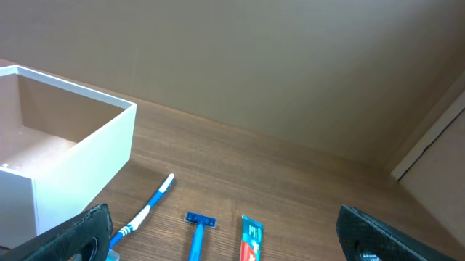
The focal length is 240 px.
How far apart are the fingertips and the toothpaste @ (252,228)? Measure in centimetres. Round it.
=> The toothpaste @ (252,228) is 26 centimetres away.
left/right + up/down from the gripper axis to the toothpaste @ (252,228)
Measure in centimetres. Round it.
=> You'd move 3 centimetres to the right and 19 centimetres down.
